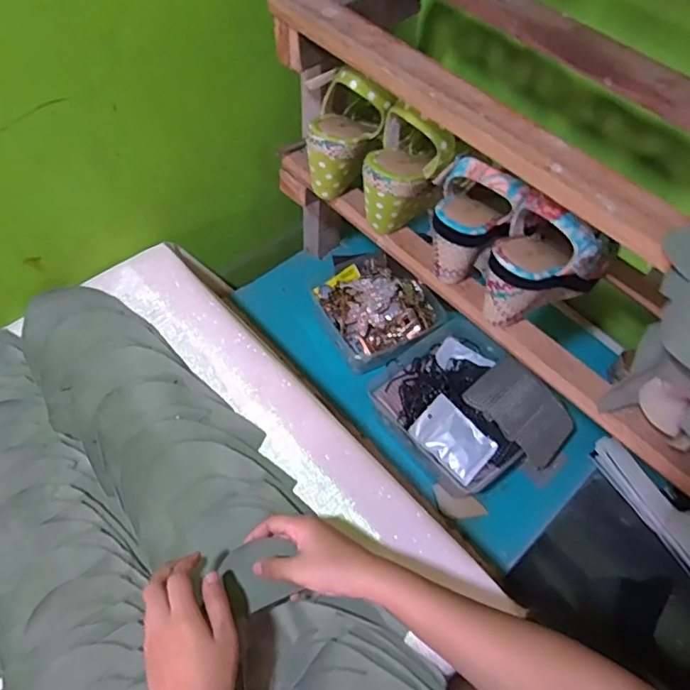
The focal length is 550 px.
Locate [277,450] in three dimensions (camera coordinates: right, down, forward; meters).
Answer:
(-0.074, 0.117, 0.614)

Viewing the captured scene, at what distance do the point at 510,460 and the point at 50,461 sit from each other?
527 mm

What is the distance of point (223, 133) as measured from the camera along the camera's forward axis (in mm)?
735

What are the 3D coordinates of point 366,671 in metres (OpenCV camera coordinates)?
(0.020, 0.298, 0.506)

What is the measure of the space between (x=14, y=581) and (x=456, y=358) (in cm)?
58.5

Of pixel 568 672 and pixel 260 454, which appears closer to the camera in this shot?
pixel 568 672

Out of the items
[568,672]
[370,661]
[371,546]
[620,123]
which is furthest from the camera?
[620,123]

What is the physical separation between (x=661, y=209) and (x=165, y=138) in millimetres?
549

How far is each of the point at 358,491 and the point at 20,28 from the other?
0.53 m

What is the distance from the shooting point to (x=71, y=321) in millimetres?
683

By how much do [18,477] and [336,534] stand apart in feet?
1.11

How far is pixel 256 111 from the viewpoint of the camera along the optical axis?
0.74 metres

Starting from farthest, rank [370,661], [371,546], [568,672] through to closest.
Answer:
[371,546] → [370,661] → [568,672]

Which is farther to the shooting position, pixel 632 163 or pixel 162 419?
pixel 632 163

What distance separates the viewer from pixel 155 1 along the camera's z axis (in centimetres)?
55.2

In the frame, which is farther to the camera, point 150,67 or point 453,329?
point 453,329

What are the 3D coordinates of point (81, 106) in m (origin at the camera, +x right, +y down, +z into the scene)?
(-0.267, -0.242, 0.563)

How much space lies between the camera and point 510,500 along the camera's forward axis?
0.73 m

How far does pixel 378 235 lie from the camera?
0.65 m

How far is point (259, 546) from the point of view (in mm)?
508

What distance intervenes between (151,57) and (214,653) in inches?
22.57

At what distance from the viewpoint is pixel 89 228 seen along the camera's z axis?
679mm

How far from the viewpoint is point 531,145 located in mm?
435
